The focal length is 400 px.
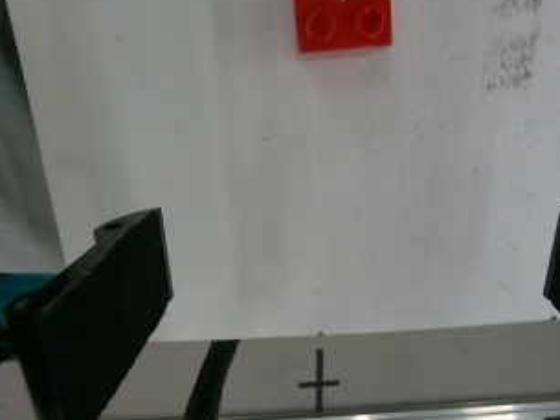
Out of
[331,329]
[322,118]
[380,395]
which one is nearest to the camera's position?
[322,118]

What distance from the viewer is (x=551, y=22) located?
165mm

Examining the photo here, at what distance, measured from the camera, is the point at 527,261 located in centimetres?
20.0

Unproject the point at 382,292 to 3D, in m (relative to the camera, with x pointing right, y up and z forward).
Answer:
(0.054, -0.043, 0.204)

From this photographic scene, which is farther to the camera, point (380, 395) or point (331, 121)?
point (380, 395)

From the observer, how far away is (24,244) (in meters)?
0.210

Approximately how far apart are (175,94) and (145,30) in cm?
2.7

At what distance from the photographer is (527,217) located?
19.2 centimetres

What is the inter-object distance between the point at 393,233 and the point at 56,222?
6.52 inches

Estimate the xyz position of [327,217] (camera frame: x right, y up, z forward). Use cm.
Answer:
(2.3, -0.3, 19.1)

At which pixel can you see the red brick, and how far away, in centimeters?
(344, 17), 15.2 centimeters

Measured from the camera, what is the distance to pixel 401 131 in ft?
0.586

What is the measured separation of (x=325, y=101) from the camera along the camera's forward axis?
17.5cm

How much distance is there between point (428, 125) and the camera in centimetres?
17.8

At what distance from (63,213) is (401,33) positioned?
17.0 centimetres

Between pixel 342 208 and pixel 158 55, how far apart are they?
104mm

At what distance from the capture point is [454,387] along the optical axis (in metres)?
0.918

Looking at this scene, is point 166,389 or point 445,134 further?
point 166,389
